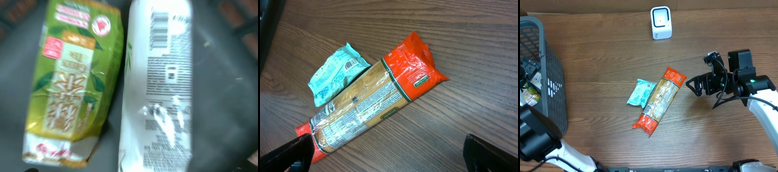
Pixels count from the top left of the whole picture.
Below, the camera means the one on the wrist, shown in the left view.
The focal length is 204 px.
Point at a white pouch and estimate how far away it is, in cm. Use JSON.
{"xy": [160, 102], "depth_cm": 16.1}
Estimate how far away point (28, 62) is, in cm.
19.0
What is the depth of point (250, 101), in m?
0.201
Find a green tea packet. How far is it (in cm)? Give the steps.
Position in the image: (72, 82)
Edges: (34, 75), (112, 90)
Span in pixels = √((112 − 34)² + (90 − 75)²) = 79 px
Physical span ≈ 6.2 cm
Depth = focal length × physical span / span in pixels = 204 × 6.2 / 79 = 16.0 cm
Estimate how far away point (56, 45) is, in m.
0.150
